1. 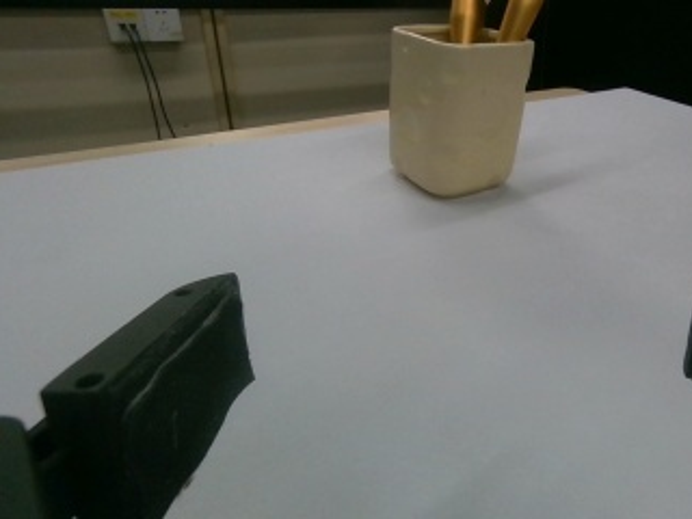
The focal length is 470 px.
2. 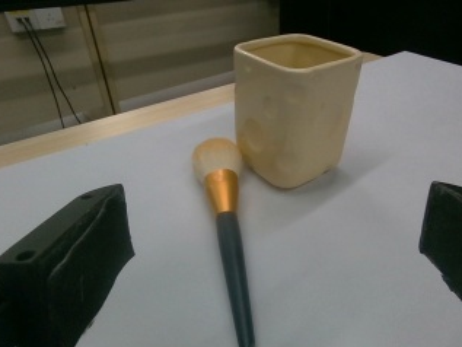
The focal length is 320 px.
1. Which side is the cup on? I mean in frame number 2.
right
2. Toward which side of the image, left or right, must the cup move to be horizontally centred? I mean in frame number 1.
left
